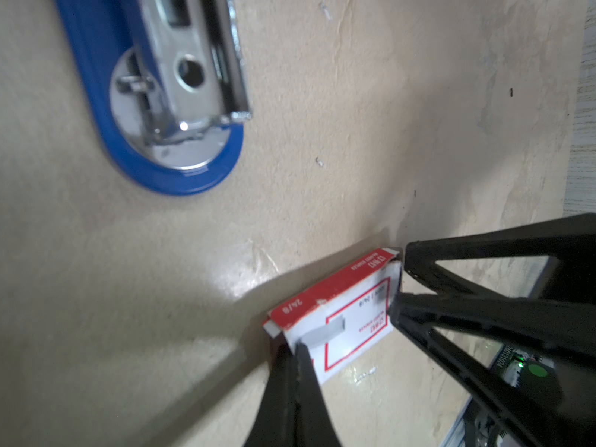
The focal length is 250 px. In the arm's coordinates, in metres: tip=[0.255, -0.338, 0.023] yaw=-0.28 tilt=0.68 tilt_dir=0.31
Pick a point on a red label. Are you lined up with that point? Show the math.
Red label: at (287, 314)
Going straight down, the gripper lands at: (274, 345)
Gap right in the picture: about -0.001 m
Gap up in the picture: about 0.017 m
Picture right, in the arm's axes = (cos(yaw), sin(yaw)) = (cos(-0.28), sin(-0.28)) = (0.961, -0.276)
Picture up, in the arm's axes = (-sin(yaw), cos(yaw)) = (0.276, 0.961)
Move = gap right * picture right + gap up * picture up = -0.001 * (0.961, -0.276) + 0.017 * (0.276, 0.961) = (0.004, 0.017) m
Target = tip + move = (0.255, -0.338) + (0.004, 0.017) = (0.259, -0.321) m
Length of the move = sqrt(0.004^2 + 0.017^2) = 0.017 m
Lined up (within 0.02 m)? 0.017 < 0.02, so yes
